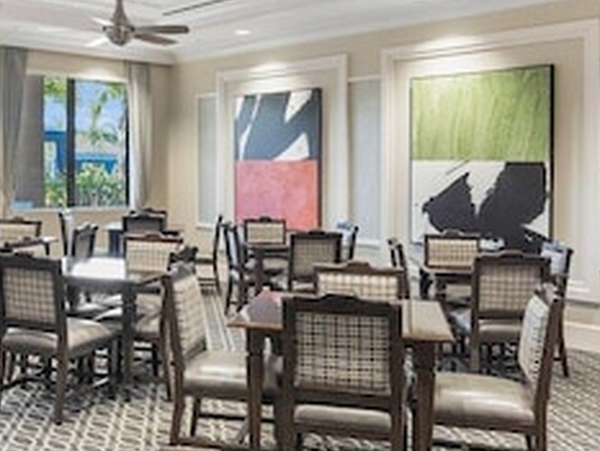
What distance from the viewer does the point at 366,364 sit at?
340 cm

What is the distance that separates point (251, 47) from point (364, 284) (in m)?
6.36

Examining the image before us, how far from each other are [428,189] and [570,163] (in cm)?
141

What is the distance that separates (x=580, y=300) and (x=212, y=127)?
17.4ft

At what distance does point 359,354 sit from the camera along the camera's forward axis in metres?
3.39

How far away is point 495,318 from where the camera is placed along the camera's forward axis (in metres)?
5.56

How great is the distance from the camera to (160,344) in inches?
192

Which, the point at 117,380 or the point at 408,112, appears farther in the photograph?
the point at 408,112

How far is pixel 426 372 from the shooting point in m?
3.53

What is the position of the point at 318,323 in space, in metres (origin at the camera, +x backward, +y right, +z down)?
(-3.39, 0.05, 0.39)

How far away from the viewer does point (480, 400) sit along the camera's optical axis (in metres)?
3.65

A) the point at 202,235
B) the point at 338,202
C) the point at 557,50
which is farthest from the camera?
the point at 202,235

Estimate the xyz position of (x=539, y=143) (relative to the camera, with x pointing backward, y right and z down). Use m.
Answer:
(-7.36, 2.06, -0.76)

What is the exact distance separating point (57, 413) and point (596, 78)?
513 cm

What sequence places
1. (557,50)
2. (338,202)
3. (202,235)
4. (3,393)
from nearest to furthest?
(3,393) → (557,50) → (338,202) → (202,235)

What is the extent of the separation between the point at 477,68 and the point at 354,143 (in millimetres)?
1720

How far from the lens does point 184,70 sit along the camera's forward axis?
1107 cm

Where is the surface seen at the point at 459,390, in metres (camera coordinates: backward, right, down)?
(-3.71, 0.67, 0.70)

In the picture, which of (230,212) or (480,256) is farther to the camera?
(230,212)

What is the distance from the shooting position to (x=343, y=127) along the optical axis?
9.00 metres

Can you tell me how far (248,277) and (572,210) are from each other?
2.94 meters

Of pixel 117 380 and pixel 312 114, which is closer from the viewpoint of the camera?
pixel 117 380

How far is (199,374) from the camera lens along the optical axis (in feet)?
12.7
